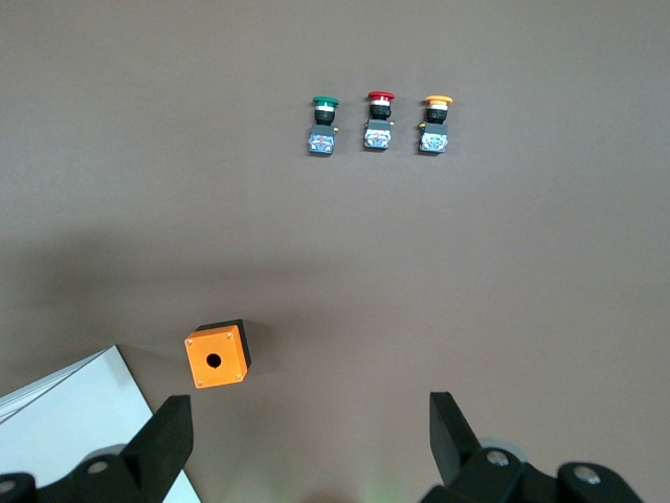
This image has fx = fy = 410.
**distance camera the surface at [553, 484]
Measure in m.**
The depth is 0.100 m.

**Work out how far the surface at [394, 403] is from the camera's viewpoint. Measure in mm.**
Estimated at 666 mm.

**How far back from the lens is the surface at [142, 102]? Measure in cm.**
It's roughly 59.8 cm from the lens.

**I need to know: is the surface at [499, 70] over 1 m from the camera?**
No.

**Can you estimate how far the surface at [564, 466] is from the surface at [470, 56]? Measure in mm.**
My estimate is 607 mm.

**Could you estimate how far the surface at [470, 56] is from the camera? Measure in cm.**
Roughly 58.5 cm.

